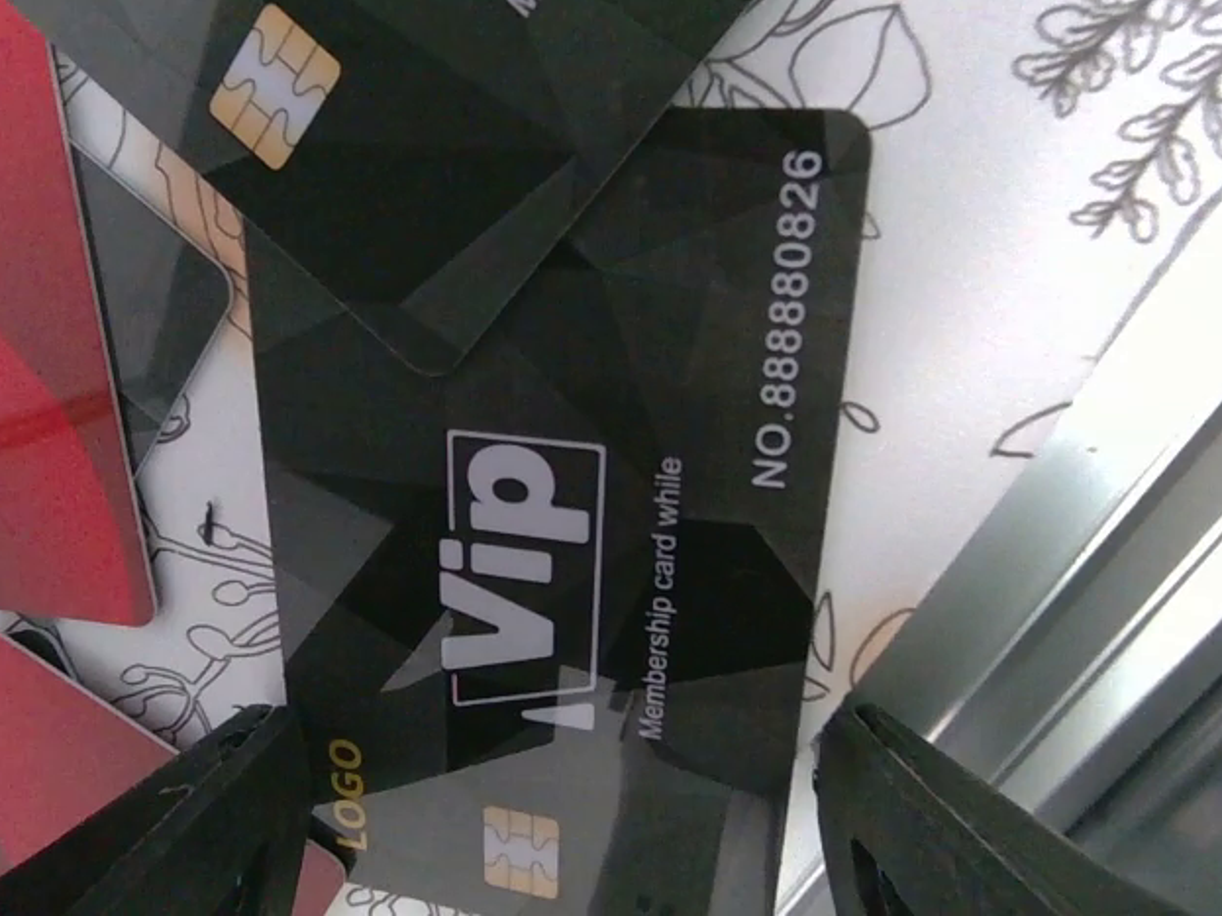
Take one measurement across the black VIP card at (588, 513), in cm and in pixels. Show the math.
Real size ~ 5.4 cm
Endpoints: (271, 513), (824, 513)
Apparent size = 824 - 271 = 553 px
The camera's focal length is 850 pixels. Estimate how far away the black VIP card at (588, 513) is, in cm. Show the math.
Distance = focal length * real size / apparent size = 850 * 5.4 / 553 = 8.3 cm
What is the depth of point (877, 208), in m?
0.06
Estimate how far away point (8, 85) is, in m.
0.08
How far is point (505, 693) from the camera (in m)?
0.09
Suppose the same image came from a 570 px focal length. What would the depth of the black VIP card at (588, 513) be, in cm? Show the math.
Distance = focal length * real size / apparent size = 570 * 5.4 / 553 = 5.6 cm
